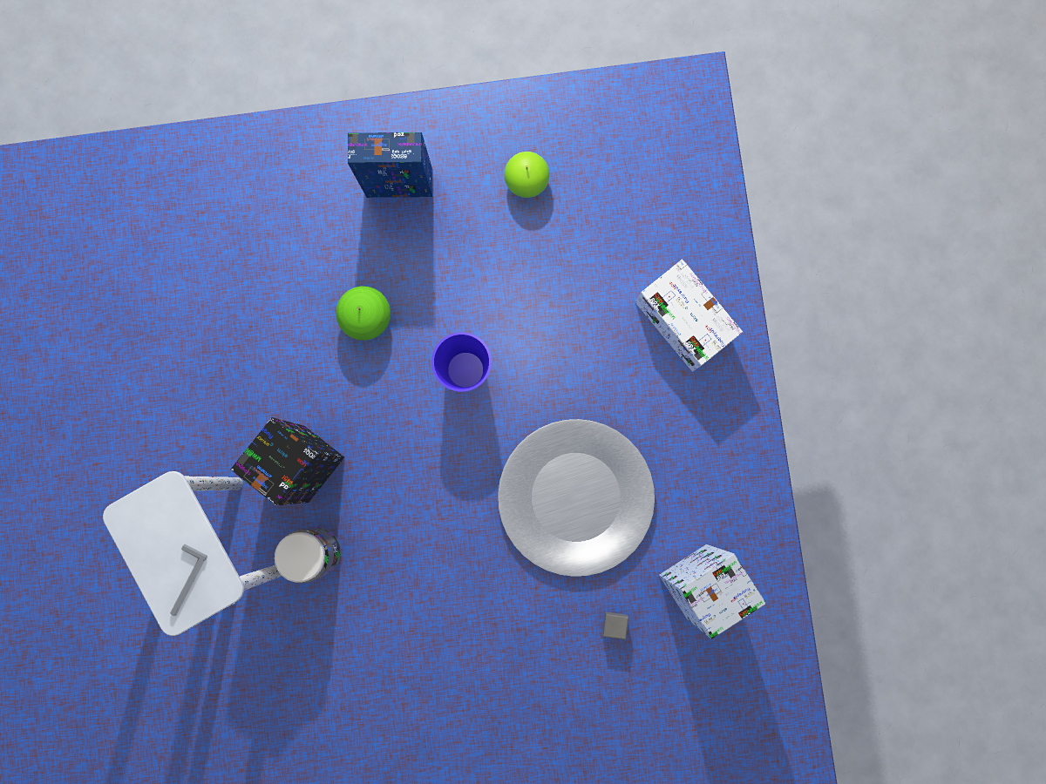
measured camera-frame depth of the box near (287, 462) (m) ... 1.3
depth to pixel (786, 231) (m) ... 2.4
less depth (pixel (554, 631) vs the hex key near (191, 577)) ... hex key near (191, 577)
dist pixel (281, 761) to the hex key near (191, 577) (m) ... 0.4
